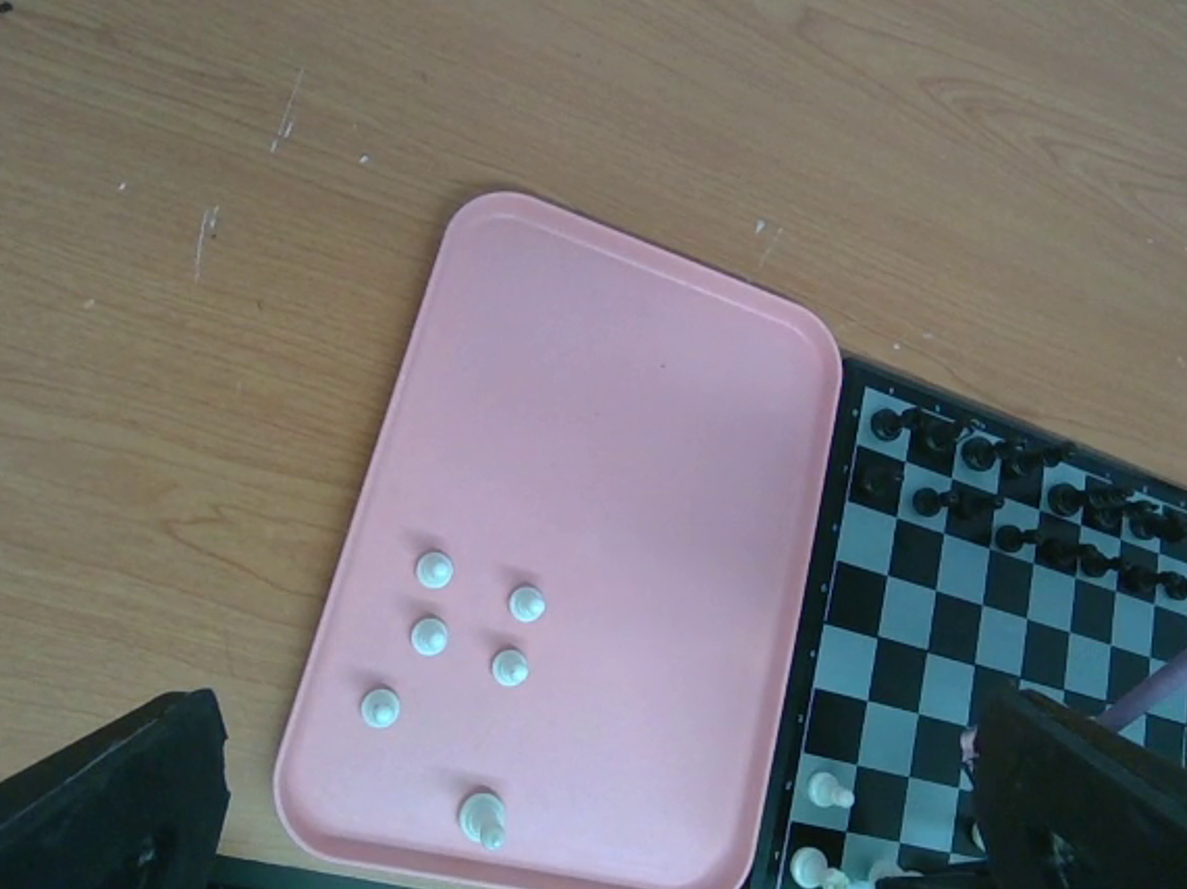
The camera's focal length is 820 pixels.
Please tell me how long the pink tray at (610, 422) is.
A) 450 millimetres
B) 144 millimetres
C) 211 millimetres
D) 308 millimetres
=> D
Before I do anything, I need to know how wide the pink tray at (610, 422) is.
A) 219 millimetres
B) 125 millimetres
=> A
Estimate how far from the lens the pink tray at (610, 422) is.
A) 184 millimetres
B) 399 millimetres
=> B
